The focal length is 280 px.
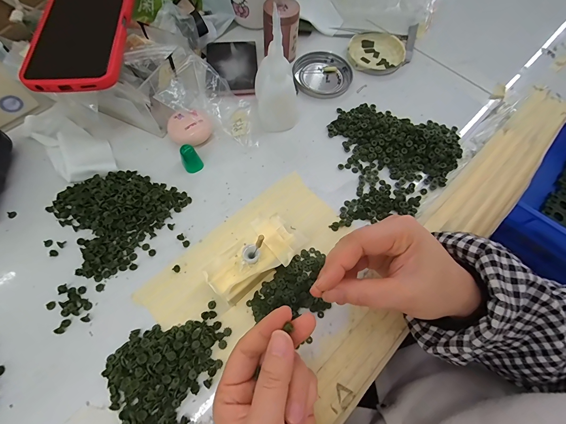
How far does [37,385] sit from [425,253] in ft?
1.051

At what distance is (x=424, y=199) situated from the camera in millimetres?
307

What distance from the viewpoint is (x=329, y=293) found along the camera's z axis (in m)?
0.202

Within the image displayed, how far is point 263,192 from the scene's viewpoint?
30.2 centimetres

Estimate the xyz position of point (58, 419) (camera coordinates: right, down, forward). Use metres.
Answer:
(-0.175, 0.162, 0.217)

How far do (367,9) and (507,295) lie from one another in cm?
43.6

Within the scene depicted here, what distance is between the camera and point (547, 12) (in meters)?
0.784

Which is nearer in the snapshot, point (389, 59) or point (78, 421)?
point (78, 421)

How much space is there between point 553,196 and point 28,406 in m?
1.100

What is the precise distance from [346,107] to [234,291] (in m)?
0.267

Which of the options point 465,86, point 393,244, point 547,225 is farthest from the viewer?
point 547,225

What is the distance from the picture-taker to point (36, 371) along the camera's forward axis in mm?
227

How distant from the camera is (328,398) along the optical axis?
22.8cm

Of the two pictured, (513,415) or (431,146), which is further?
(431,146)

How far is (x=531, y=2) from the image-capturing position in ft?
2.582

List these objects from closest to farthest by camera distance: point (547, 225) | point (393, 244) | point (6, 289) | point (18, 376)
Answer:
point (393, 244)
point (18, 376)
point (6, 289)
point (547, 225)

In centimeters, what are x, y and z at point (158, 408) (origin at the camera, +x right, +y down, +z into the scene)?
(-9.7, 15.3, 21.7)

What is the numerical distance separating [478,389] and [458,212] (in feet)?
0.662

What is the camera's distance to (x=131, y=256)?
0.882 ft

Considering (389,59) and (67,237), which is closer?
(67,237)

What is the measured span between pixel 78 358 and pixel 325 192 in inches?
10.66

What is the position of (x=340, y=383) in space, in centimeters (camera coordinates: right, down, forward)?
(4.8, 14.4, 23.2)

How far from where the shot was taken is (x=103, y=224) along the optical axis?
27.1 centimetres
